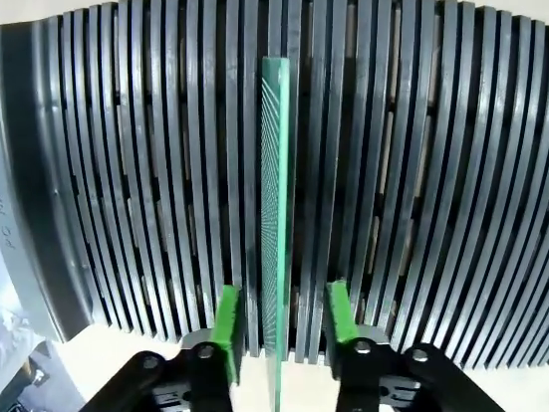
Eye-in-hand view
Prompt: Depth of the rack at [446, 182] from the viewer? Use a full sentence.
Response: The camera is separated from the rack at [446, 182] by 13.0 centimeters.

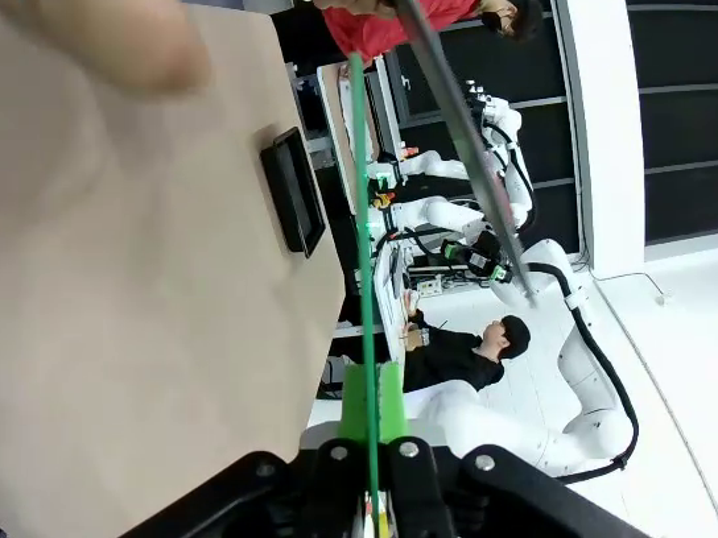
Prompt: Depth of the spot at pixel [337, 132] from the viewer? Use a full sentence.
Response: The camera is separated from the spot at pixel [337, 132] by 178.7 centimeters.

